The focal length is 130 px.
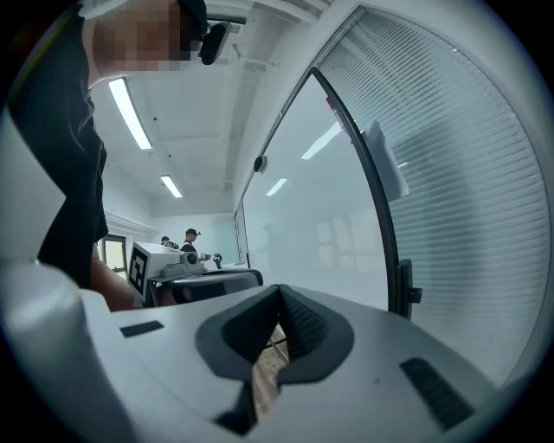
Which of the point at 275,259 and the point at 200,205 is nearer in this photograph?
the point at 275,259

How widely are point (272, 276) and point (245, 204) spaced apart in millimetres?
756

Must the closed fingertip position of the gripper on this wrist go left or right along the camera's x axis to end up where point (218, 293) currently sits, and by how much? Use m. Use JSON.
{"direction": "left", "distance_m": 0.058}

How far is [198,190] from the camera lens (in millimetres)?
4337

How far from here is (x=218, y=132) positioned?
228.3cm

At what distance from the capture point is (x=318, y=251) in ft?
1.205

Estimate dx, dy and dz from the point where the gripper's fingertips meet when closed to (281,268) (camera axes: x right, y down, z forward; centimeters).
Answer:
(2.2, 17.9, 50.0)

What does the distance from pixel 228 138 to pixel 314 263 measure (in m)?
3.000

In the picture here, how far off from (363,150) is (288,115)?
1.244 feet

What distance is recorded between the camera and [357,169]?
233mm

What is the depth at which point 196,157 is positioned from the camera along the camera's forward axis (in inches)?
108.71

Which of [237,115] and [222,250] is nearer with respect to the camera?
[237,115]

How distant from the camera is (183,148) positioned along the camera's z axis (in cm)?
236.3

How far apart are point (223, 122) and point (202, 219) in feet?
10.985

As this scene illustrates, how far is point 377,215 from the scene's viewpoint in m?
0.202

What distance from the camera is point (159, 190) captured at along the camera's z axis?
338.7cm

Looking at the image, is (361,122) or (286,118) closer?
(361,122)

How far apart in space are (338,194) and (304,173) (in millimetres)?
149

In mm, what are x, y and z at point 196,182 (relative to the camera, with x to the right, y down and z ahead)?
(-2735, -1246, 3817)

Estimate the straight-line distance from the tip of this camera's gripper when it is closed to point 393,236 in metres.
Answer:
0.214

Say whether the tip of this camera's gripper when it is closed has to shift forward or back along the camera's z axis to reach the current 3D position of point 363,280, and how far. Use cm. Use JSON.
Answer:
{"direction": "forward", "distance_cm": 12.6}

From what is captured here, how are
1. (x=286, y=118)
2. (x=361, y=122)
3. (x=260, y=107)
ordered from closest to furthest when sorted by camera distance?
(x=361, y=122)
(x=286, y=118)
(x=260, y=107)

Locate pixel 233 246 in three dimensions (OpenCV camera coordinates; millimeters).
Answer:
(-1615, 915, 4459)

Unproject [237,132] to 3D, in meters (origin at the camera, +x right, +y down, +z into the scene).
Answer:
(-0.880, -1.886, 2.425)

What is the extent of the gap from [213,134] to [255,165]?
8.135 feet

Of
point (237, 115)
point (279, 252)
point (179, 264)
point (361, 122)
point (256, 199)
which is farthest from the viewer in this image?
point (237, 115)

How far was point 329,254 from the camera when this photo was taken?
326 mm
